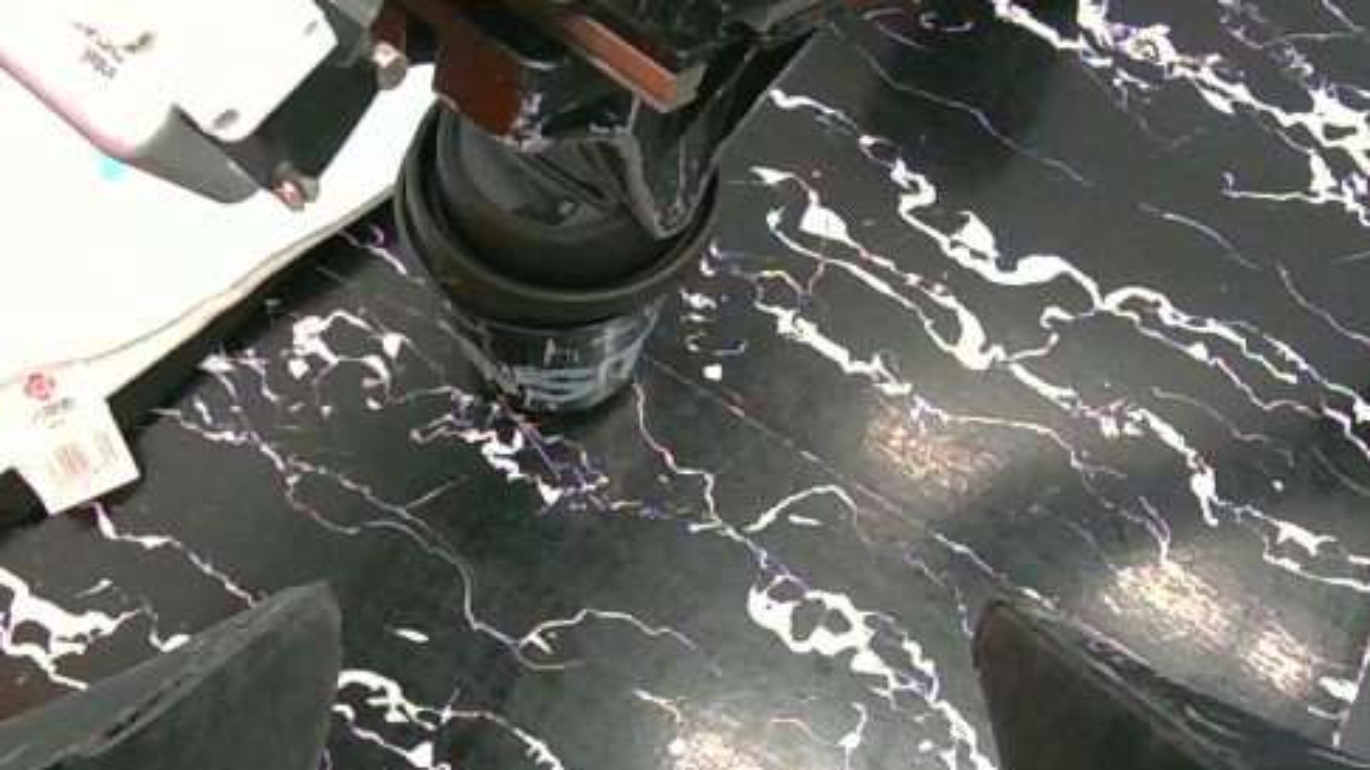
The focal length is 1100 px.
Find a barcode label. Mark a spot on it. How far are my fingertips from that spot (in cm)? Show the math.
Where the fingertips would meet: pixel (666, 627), depth: about 14.9 cm
Barcode label: pixel (71, 461), depth: about 36.0 cm
Ahead = object depth - fingertip depth = 36.0 - 14.9 = 21.1 cm
Right of the fingertips: about -19.9 cm
Down from the fingertips: about -2.7 cm
Total distance = sqrt(ahead^2 + right^2 + down^2) = sqrt(21.1^2 + (-19.9)^2 + (-2.7)^2) = 29.1 cm
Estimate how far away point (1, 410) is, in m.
0.352
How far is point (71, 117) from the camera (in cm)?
13.1
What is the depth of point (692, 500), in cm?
39.1
